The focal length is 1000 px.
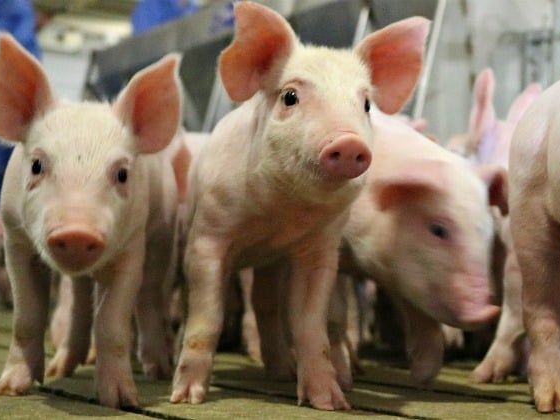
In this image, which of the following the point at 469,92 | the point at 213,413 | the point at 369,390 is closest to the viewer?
the point at 213,413

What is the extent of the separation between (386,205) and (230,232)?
48cm

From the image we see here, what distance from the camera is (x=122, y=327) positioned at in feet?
7.38

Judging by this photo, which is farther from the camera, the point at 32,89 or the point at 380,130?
the point at 380,130

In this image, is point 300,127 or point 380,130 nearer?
point 300,127

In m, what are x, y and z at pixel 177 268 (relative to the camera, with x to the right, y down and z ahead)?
(-0.34, 0.19, 3.31)

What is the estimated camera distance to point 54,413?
78.5 inches

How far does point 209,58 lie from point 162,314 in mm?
3485

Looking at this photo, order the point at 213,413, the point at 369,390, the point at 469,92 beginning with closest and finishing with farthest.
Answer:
the point at 213,413, the point at 369,390, the point at 469,92

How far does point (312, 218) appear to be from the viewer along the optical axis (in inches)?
93.2

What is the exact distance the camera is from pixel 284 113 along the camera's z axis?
2258 mm

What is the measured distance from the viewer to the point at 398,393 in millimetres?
2574

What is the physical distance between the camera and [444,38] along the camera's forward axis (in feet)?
15.8

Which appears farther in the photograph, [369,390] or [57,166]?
[369,390]

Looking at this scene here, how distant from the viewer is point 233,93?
8.03ft

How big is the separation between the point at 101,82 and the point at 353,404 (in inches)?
219

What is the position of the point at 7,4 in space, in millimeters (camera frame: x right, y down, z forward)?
(-1832, -1381, 6694)

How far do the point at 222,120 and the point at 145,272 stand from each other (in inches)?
20.4

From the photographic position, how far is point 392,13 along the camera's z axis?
4.59 m

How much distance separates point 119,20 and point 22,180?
841cm

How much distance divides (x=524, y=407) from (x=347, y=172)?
73 centimetres

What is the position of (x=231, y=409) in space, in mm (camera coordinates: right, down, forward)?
(-104, 427, 2134)

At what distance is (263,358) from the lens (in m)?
2.88
